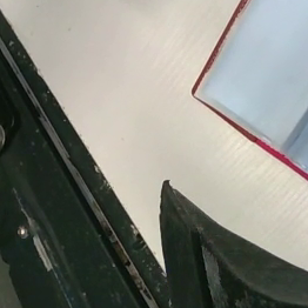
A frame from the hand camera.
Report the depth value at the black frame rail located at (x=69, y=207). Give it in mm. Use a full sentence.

Along the camera's viewing axis, the black frame rail located at (x=69, y=207) is 388 millimetres out.

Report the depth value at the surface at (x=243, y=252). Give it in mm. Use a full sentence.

Along the camera's viewing axis, the surface at (x=243, y=252) is 96 millimetres out.

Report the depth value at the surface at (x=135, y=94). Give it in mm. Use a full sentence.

Along the camera's viewing axis, the surface at (x=135, y=94) is 342 millimetres out.

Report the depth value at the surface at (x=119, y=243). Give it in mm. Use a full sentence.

Along the camera's viewing axis, the surface at (x=119, y=243) is 351 millimetres out.

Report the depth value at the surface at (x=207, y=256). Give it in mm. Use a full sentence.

Along the camera's viewing axis, the surface at (x=207, y=256) is 92 millimetres out.

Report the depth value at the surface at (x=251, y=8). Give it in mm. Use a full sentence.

Along the camera's viewing axis, the surface at (x=251, y=8) is 266 millimetres out.

